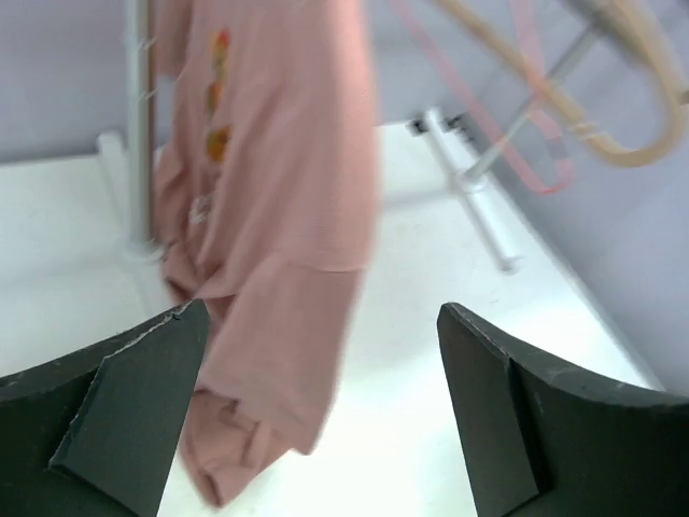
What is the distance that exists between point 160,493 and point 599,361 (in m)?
0.748

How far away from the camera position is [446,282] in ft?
2.181

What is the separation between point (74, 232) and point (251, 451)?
1.112 ft

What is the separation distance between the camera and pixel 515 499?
0.085m

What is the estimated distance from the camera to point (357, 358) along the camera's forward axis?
0.550 m

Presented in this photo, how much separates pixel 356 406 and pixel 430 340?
0.151m

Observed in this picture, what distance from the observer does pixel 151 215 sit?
1.506 feet

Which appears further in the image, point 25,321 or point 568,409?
point 25,321

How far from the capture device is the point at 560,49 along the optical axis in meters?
0.749

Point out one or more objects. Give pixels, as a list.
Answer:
- shirt (270, 194)

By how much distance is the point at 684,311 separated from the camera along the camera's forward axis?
691 mm

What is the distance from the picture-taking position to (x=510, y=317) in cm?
67.0

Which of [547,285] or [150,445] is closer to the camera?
[150,445]

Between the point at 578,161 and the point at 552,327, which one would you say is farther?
the point at 578,161

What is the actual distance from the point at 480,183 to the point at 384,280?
0.299 m

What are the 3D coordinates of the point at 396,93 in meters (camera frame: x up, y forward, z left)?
(0.313, 0.780, -0.112)

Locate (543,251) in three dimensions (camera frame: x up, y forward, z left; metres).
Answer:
(0.020, 0.778, -0.382)

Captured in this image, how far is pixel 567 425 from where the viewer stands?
6.5 centimetres
